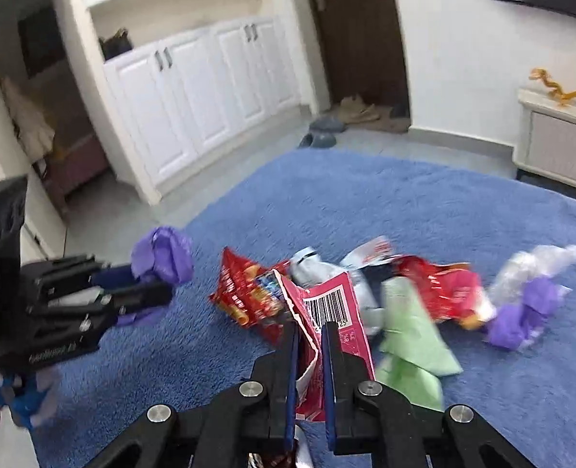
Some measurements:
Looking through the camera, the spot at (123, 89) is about 136 centimetres away.
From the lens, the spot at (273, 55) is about 204 centimetres away.
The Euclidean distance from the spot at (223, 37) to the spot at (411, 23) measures 123 centimetres.
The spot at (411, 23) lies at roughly 110 centimetres from the camera.
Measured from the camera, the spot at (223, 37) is 168 centimetres away.
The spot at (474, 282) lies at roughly 17 centimetres from the camera.
